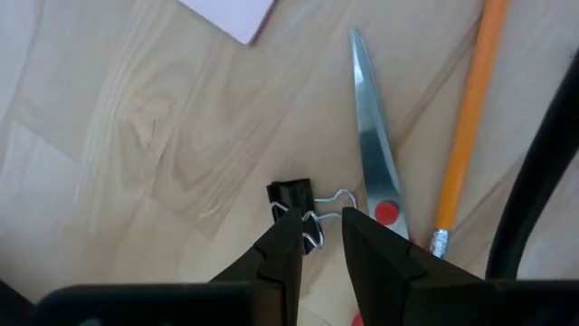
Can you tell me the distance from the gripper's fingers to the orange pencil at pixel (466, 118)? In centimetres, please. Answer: 7.4 centimetres in a straight line.
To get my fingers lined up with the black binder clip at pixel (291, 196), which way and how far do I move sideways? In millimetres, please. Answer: Around 10 millimetres left.
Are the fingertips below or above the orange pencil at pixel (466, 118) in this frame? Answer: The fingertips appear below the orange pencil at pixel (466, 118) in the frame.
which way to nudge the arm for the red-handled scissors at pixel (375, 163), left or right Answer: Should be right.
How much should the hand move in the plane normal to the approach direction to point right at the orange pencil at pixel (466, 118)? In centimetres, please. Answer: You'd move 6.2 centimetres right and 3.3 centimetres up.
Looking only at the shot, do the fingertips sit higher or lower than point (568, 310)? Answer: In the shot, the fingertips appear higher than point (568, 310).
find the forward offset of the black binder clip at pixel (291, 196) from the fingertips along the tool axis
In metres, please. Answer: Roughly 0.033 metres ahead of the tips.
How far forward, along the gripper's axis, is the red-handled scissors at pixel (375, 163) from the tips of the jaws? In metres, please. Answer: Approximately 0.030 metres.
